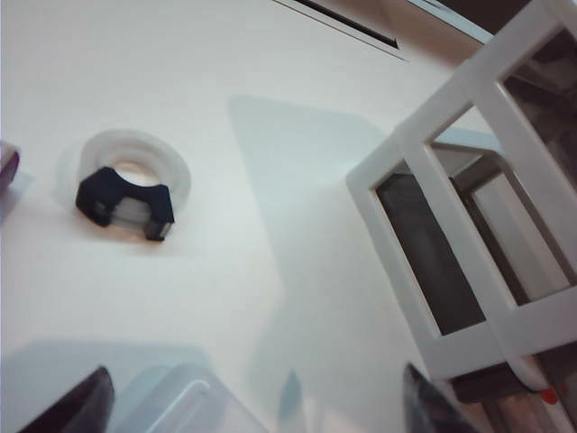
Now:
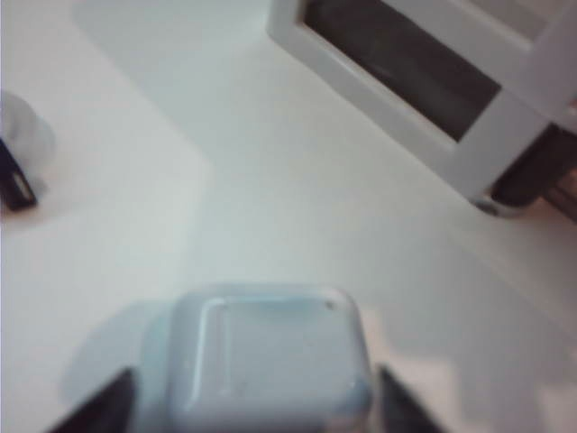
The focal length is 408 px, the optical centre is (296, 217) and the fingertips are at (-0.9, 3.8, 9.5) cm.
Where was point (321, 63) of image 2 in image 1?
[374, 225]
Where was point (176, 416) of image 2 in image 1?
out of view
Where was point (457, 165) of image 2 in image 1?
[435, 350]
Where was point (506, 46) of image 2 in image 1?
[499, 298]
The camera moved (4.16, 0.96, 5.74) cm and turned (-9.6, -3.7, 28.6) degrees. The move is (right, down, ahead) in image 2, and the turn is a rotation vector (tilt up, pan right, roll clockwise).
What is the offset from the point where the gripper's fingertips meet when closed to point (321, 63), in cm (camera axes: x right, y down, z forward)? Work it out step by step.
Match in image 1: (374, 225)
Lens distortion: small
Without the rotation = (374, 225) rotated by (9.6, 3.7, -28.6) degrees = (379, 112)
Parallax in x = 379 - 321 = 58 px
Pixels from centre = 379 - 296 = 83 px
Depth = (focal length · move right - pixels from centre · move ahead) / parallax = (408 · 4.16 - 83 · 5.74) / 58 = (1697.28 - 476.42) / 58 = 1220.86 / 58 = 21.0 cm
Right of the camera = (x - centre x) · depth / focal length = (321 - 296) · 21.0 / 408 = 1.3 cm
Down from the camera = (y - centre y) · depth / focal length = (63 - 217) · 21.0 / 408 = -7.9 cm
Offset = (right, down, depth) - fingertips = (1.3, -7.9, 21.0) - (-0.9, 3.8, 9.5) = (2.2, -11.7, 11.5) cm
Would the fingertips close on that exact spot? no
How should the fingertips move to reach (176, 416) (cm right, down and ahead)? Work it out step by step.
Match in image 1: out of view, so can't triangulate
Estimated depth ≈ 9.3 cm
Right of the camera = (x - centre x) · depth / focal length = (176 - 296) · 9.3 / 408 = -2.7 cm
Down from the camera = (y - centre y) · depth / focal length = (416 - 217) · 9.3 / 408 = 4.5 cm
Offset = (right, down, depth) - fingertips = (-2.7, 4.5, 9.3) - (-0.9, 3.8, 9.5) = (-1.8, 0.7, -0.2) cm
Would the fingertips close on that exact spot? yes
